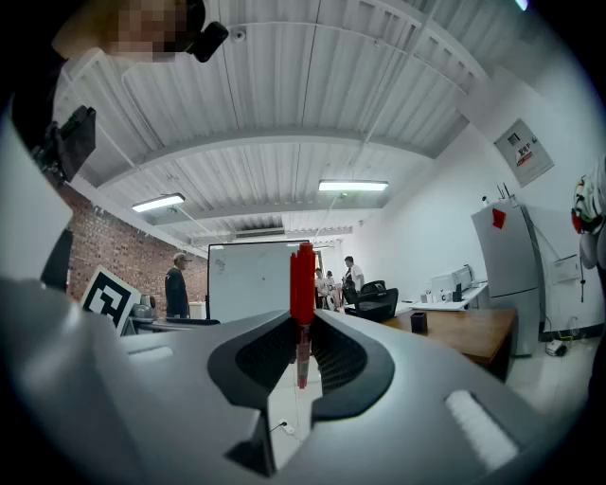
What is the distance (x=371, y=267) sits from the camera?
3881 mm

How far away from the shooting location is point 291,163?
1.956m

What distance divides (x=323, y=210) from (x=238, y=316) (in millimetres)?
2529

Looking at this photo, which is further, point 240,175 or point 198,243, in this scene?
point 198,243

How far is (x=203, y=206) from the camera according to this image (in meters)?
2.599

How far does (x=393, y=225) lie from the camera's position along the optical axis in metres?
2.899

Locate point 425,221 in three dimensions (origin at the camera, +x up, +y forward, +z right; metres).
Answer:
(0.318, 2.033, 2.055)

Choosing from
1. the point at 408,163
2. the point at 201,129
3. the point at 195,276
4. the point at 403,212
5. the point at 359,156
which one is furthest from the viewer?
the point at 195,276

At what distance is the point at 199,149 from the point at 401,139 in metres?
2.642

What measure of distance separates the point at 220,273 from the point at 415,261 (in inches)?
124.02

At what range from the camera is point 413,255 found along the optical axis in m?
2.366

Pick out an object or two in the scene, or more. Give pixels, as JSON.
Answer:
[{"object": "slim red marker", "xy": [301, 279]}]

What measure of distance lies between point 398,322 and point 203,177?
10.035ft

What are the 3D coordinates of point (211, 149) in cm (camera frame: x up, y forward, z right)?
(102.7, 128.6, -107.4)

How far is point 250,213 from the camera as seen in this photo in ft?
9.336

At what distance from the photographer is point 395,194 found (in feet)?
8.947

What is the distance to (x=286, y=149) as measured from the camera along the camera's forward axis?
1704 mm

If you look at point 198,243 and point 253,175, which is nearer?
point 253,175
